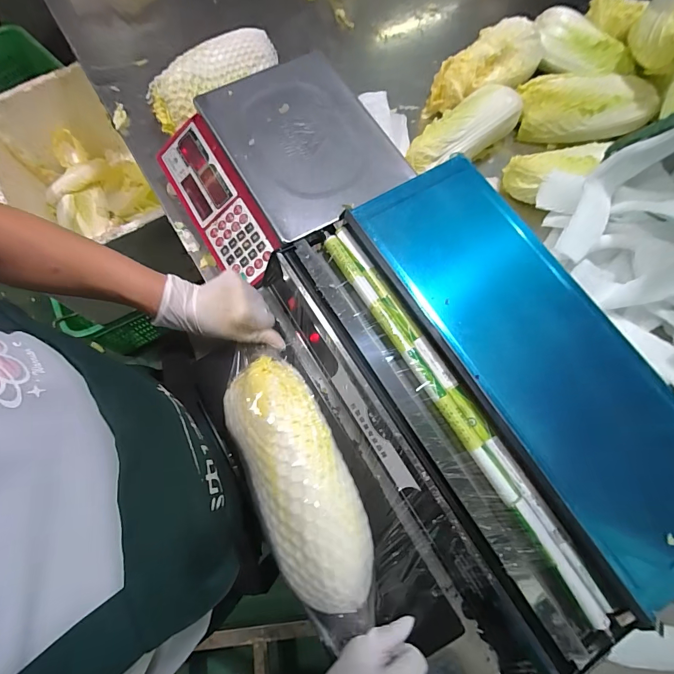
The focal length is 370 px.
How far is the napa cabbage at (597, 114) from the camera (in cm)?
65.3
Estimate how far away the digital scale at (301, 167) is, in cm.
57.7
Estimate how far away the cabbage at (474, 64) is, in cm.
67.2
